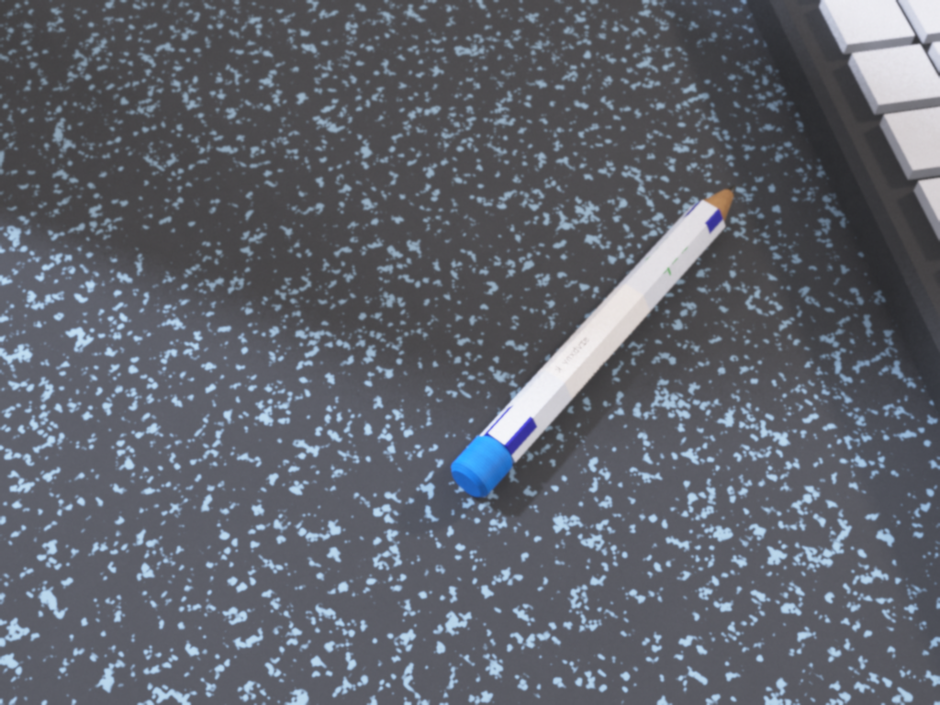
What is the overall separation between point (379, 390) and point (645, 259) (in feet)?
0.20

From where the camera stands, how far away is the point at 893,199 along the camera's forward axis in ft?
0.80

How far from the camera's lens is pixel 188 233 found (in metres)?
0.25

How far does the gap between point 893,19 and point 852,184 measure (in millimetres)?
46

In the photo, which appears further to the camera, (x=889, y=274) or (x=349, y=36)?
(x=349, y=36)

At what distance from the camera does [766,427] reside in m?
0.23

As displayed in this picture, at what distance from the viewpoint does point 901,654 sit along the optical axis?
0.20m

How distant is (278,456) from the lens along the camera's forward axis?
0.738 ft

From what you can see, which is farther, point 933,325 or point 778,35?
point 778,35

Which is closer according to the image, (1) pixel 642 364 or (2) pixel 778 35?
(1) pixel 642 364

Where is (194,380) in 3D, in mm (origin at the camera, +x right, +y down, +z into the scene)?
(-55, 6, 234)

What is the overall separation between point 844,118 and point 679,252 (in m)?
0.05

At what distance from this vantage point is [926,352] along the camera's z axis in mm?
229

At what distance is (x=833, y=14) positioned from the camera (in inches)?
10.58

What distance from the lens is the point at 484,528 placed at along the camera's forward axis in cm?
21.7

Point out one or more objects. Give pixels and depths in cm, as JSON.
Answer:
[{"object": "pencil", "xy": [588, 348], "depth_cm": 22.9}]

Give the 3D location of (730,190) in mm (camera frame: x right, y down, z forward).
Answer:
(56, -35, 255)

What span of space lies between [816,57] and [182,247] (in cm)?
14.7
